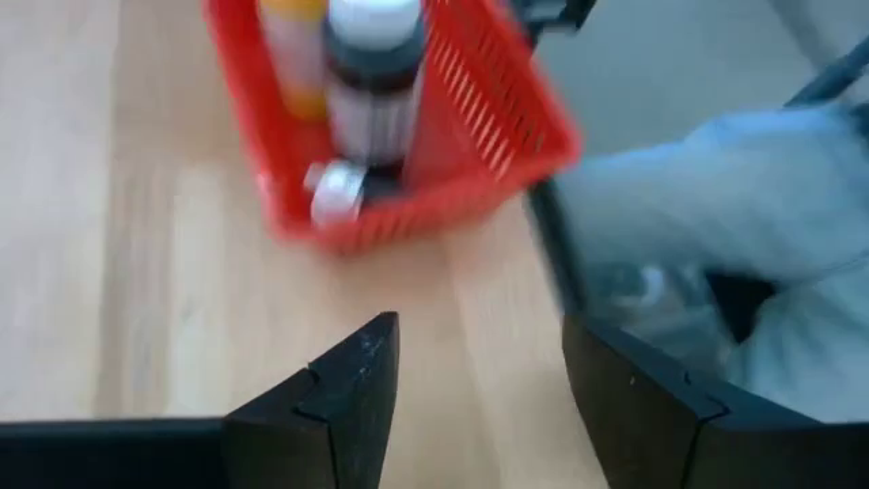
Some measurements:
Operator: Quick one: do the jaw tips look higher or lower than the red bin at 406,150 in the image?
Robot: lower
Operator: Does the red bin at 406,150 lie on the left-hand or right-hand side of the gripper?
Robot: left
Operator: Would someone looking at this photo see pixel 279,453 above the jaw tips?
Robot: no
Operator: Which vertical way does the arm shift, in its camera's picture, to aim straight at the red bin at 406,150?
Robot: up
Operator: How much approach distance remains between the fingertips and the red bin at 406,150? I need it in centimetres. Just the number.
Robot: 8.8
